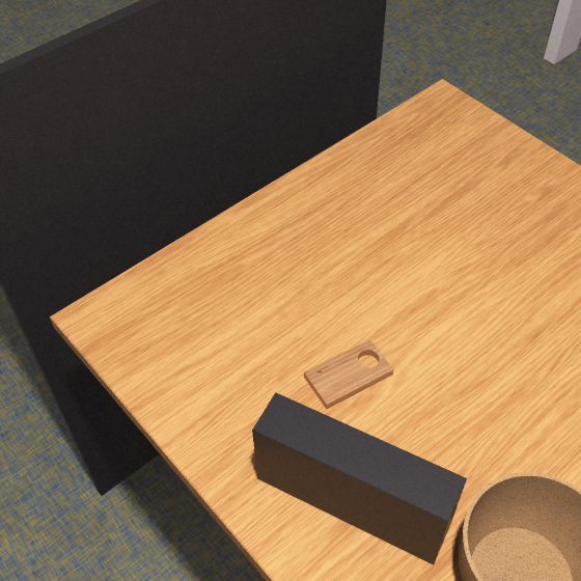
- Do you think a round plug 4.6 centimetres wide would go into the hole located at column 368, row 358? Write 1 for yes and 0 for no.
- 0
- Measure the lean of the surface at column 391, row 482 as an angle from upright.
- 90°
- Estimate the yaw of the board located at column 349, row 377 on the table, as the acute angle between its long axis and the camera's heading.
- 61°
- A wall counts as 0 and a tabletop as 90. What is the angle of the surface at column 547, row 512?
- 13°
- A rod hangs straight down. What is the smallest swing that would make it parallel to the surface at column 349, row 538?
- 90°
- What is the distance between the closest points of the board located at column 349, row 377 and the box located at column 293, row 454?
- 7.1 centimetres
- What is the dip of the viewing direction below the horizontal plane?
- 52°
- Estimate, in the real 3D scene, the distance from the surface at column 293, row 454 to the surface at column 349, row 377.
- 20.0 centimetres
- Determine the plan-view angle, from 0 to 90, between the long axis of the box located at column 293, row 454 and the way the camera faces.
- 61°
